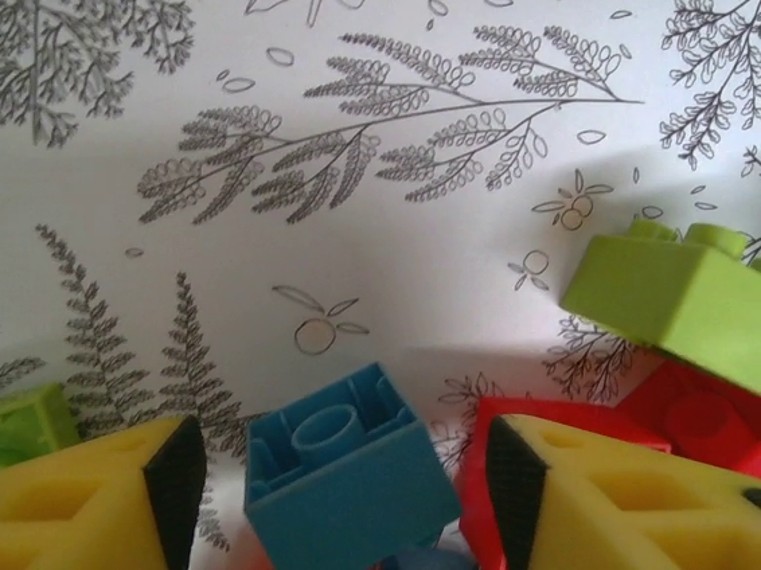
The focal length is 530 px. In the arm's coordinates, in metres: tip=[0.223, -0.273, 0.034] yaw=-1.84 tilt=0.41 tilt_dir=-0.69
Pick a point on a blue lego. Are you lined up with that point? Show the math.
Blue lego: at (350, 488)
Spot straight below the gripper: (345, 439)
Offset right in the picture: about -0.002 m
Offset up in the picture: about -0.001 m
Picture right, in the arm's axes = (cos(yaw), sin(yaw)) = (cos(-1.84), sin(-1.84)) = (-0.266, -0.964)
Picture up, in the arm's axes = (-sin(yaw), cos(yaw)) = (0.964, -0.266)
Move = offset right * picture right + offset up * picture up = -0.002 * (-0.266, -0.964) + (-0.001) * (0.964, -0.266) = (0.000, 0.002) m
Goal = tip + move = (0.223, -0.273) + (0.000, 0.002) = (0.223, -0.271) m
Length of the move = sqrt(0.000^2 + 0.002^2) = 0.002 m
Lined up (within 0.02 m)? 0.002 < 0.02, so yes
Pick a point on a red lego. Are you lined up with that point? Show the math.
Red lego: at (709, 416)
Spot straight below the gripper: (345, 439)
Offset right in the picture: about 0.075 m
Offset up in the picture: about -0.002 m
Picture right, in the arm's axes = (cos(yaw), sin(yaw)) = (cos(-1.84), sin(-1.84)) = (-0.266, -0.964)
Picture up, in the arm's axes = (-sin(yaw), cos(yaw)) = (0.964, -0.266)
Move = offset right * picture right + offset up * picture up = 0.075 * (-0.266, -0.964) + (-0.002) * (0.964, -0.266) = (-0.022, -0.072) m
Goal = tip + move = (0.223, -0.273) + (-0.022, -0.072) = (0.201, -0.345) m
Length of the move = sqrt((-0.022)^2 + (-0.072)^2) = 0.075 m
Lined up (within 0.02 m)? 0.075 >= 0.02, so no
